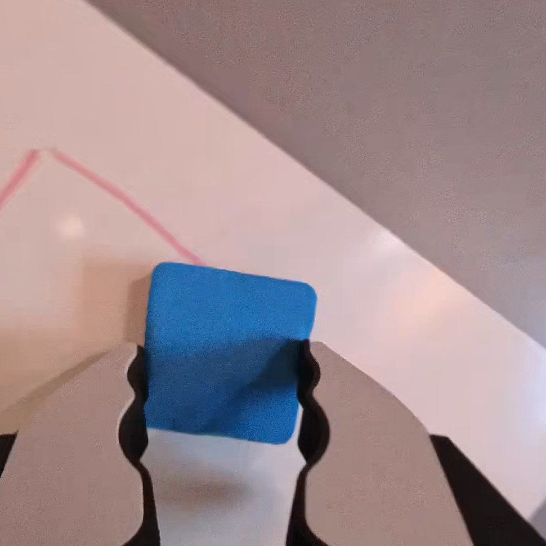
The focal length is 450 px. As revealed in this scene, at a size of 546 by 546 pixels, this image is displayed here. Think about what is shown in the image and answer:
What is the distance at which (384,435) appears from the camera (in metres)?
0.090

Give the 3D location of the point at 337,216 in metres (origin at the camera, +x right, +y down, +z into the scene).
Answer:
(0.020, -0.016, 0.163)

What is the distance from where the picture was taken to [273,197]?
0.160 metres

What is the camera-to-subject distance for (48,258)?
0.147 metres

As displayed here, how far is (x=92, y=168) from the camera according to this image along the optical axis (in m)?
0.152

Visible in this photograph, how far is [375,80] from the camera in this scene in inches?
6.62

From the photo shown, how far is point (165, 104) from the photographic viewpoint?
6.20 inches

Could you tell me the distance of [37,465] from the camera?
7.4 centimetres

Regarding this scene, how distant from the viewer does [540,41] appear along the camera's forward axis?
0.580ft

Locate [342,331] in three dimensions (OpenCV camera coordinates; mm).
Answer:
(24, 22, 161)

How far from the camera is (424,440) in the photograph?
89mm
